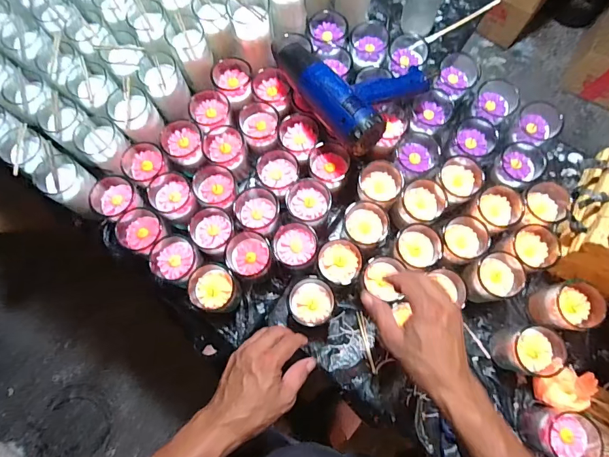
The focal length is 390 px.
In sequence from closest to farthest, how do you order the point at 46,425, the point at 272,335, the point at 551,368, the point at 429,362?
the point at 429,362 < the point at 272,335 < the point at 551,368 < the point at 46,425

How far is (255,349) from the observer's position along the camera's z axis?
44.6cm

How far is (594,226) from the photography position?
1.804 ft

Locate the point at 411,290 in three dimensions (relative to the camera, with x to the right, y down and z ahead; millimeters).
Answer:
(115, 67, 426)

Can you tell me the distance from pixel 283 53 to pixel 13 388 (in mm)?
1391

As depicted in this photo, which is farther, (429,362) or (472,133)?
(472,133)

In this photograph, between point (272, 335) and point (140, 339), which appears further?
point (140, 339)

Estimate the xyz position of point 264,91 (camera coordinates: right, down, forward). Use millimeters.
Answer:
(-71, -244, 699)

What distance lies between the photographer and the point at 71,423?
1263 millimetres

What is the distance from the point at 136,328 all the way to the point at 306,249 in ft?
3.27

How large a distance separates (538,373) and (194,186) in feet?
1.93

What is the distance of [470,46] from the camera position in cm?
158.2

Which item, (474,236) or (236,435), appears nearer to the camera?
(236,435)

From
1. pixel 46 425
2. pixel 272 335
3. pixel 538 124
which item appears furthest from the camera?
pixel 46 425

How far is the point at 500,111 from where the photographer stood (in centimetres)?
67.6

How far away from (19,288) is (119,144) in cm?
101.4

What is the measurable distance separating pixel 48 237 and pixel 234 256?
3.532 feet

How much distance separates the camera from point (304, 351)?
0.64 meters

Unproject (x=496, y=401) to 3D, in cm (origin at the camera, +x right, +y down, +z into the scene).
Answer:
(30.5, 27.5, 62.5)

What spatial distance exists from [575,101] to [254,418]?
1.70 m

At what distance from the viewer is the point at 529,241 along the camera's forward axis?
63.1 cm

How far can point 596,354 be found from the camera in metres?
0.65

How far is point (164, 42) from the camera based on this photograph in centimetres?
66.8
